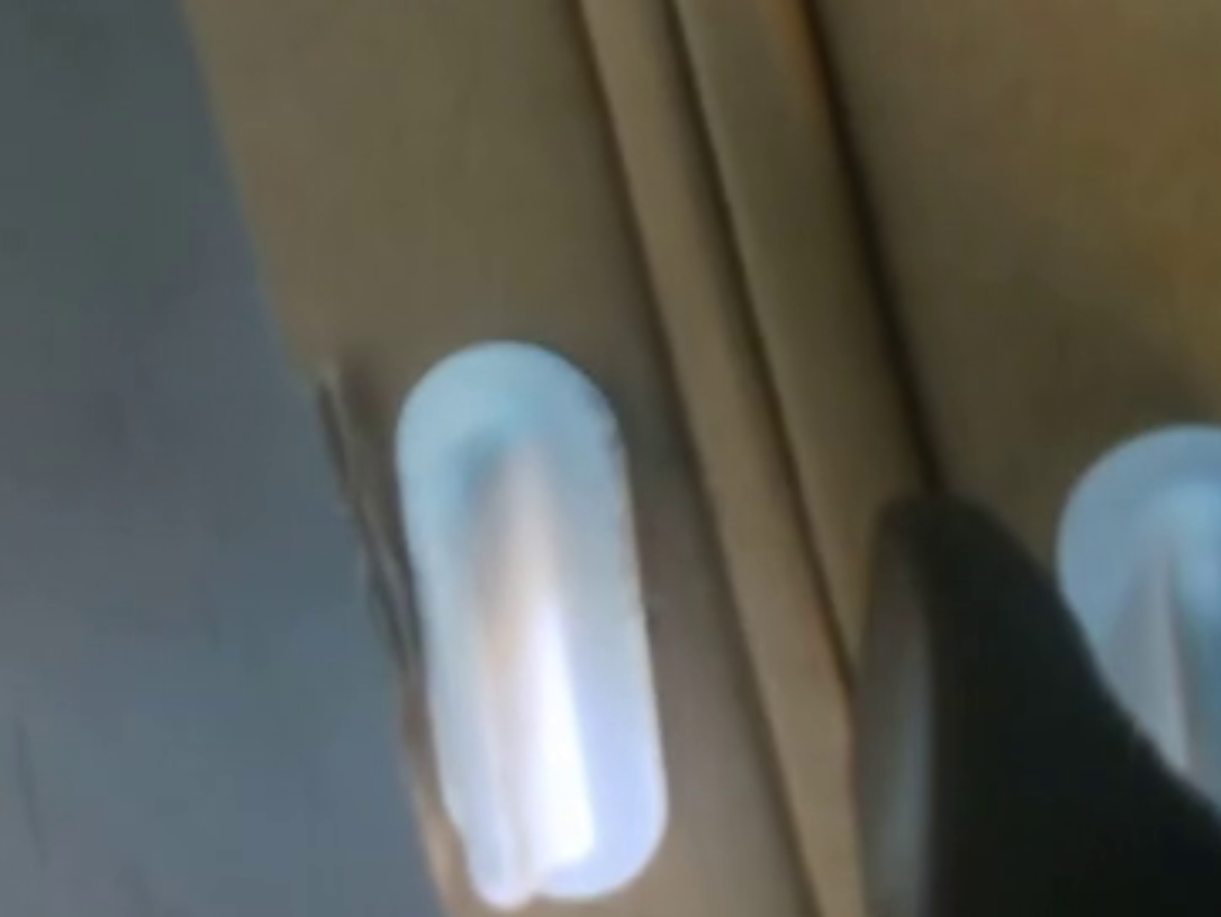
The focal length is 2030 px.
Can you estimate how wide the curved cut-out at (514, 483) actually is?
1.5 centimeters
Give me a length estimate for the curved cut-out at (514, 483).
1. 6.6 centimeters
2. 2.2 centimeters
3. 3.8 centimeters
4. 1.2 centimeters
3. 3.8 centimeters
From where this photo was taken, how far away is the curved cut-out at (514, 483)?
1. 13.1 centimeters
2. 6.1 centimeters
3. 28.2 centimeters
4. 60.8 centimeters
1. 13.1 centimeters
